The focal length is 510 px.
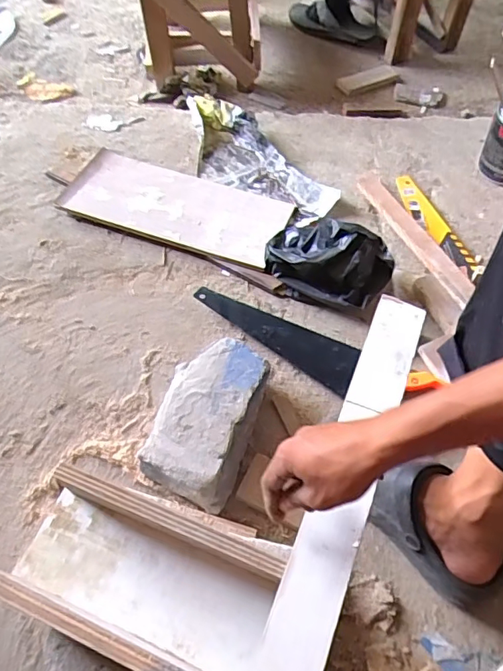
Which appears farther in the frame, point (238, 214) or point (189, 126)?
point (189, 126)

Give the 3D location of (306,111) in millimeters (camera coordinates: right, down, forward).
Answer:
(119, -484, 1111)

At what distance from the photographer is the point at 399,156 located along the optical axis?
1.04 metres

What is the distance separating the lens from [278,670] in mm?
436

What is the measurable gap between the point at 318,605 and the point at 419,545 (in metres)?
0.17

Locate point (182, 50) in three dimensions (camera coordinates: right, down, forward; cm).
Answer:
(-15.6, -64.3, 115.5)

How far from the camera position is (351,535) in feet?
1.63

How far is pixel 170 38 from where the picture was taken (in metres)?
1.14

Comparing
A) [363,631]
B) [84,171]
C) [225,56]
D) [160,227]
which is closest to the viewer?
[363,631]

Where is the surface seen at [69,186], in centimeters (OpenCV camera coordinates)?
(-34.0, -27.8, 95.6)

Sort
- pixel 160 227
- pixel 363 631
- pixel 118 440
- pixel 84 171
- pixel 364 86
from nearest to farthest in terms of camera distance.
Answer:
pixel 363 631 → pixel 118 440 → pixel 160 227 → pixel 84 171 → pixel 364 86

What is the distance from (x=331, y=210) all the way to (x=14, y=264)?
565 millimetres

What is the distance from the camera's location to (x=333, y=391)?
2.449 feet

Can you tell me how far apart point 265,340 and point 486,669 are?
484mm

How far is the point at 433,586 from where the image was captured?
607 millimetres

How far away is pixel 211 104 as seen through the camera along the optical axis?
1.02 metres

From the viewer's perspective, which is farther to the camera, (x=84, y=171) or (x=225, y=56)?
(x=225, y=56)

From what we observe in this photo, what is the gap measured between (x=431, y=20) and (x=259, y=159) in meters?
0.66

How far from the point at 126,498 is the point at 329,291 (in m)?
0.45

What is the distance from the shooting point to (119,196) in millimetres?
915

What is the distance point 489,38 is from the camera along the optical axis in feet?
4.62

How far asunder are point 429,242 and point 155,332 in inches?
19.37
